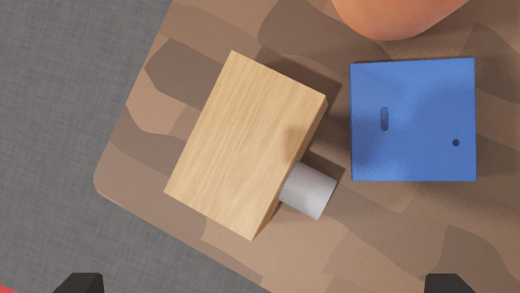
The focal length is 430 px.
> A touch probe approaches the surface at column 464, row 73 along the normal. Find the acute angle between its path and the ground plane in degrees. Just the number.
90
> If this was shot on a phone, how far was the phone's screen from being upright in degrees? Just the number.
79
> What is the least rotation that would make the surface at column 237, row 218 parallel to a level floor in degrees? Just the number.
0
